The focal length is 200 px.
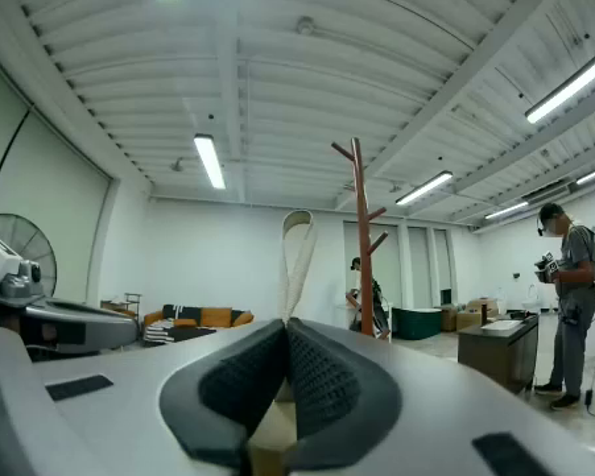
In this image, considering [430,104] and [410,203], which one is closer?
[430,104]

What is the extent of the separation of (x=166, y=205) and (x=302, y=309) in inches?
157.74

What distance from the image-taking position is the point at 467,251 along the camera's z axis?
5831mm

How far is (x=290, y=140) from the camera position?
2721 millimetres

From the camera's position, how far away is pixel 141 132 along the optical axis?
7.587ft

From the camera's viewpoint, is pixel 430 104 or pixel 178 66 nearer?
pixel 178 66

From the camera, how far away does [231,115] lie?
6.430 feet

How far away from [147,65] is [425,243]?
292.61 inches

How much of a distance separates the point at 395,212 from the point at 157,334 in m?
6.200

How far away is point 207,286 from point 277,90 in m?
3.924

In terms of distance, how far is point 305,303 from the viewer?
4450mm

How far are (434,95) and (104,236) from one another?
17.515 feet

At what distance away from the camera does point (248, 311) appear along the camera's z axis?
13.332ft

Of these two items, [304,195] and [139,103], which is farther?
[304,195]

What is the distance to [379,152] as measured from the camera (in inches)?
115.03

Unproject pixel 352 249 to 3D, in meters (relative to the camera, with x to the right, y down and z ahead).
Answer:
(1.434, 0.316, 5.129)

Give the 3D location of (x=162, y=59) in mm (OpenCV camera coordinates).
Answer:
(-1349, -1787, 1321)

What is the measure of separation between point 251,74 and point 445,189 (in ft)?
14.793

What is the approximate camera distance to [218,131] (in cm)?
249.6

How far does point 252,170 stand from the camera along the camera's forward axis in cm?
356.2

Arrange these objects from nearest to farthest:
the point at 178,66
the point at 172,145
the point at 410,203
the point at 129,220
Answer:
the point at 178,66 < the point at 172,145 < the point at 129,220 < the point at 410,203

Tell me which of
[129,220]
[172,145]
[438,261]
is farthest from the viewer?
[438,261]

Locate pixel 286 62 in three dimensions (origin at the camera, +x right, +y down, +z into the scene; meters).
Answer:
(-0.081, -1.698, 1.535)
